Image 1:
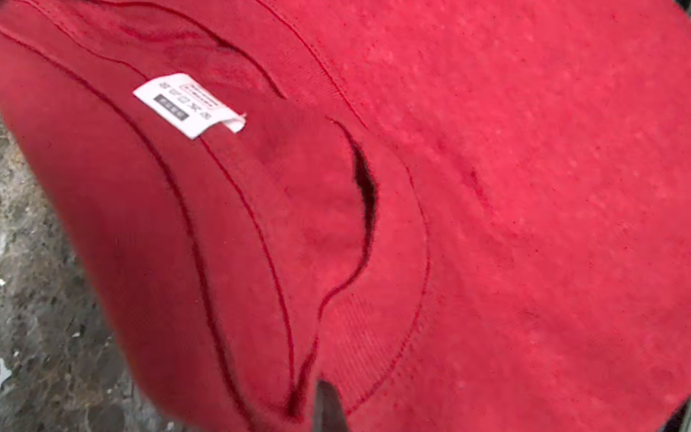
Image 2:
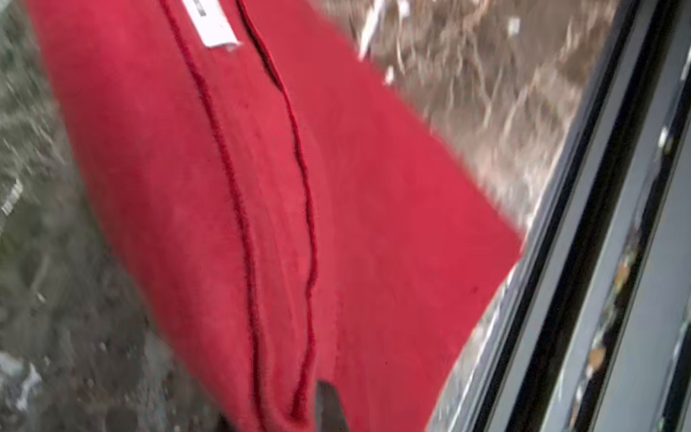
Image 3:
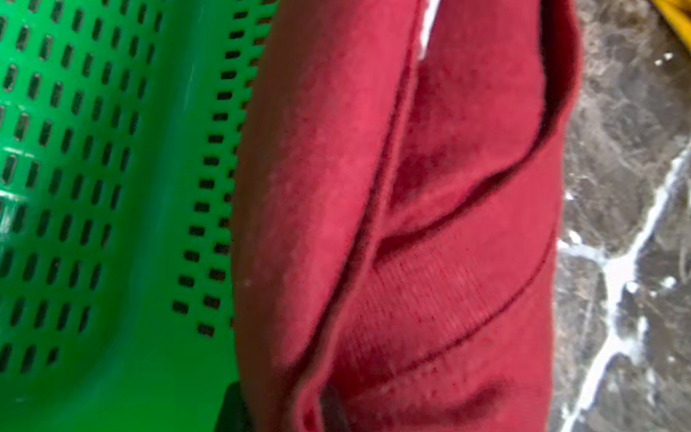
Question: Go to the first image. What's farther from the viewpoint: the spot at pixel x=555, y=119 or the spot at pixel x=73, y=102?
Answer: I'd go with the spot at pixel x=555, y=119.

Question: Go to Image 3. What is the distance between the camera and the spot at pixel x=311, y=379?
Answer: Roughly 81 mm.

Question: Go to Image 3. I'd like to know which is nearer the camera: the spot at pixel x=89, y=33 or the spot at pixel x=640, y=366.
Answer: The spot at pixel x=89, y=33, I think.

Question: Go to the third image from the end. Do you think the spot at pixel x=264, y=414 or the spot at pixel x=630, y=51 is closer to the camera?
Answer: Pretty sure it's the spot at pixel x=264, y=414.

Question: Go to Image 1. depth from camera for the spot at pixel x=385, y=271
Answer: The spot at pixel x=385, y=271 sits about 155 mm away.

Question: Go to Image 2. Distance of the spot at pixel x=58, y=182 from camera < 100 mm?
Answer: no

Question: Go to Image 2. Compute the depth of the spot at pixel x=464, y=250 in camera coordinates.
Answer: Around 257 mm.

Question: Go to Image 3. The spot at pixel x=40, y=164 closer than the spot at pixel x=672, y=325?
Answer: yes

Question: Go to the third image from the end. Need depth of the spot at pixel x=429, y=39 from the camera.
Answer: Around 180 mm.

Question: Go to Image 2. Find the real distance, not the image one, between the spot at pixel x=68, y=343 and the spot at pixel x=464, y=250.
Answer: ~198 mm

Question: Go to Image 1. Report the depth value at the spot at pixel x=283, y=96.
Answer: 175 mm, roughly.

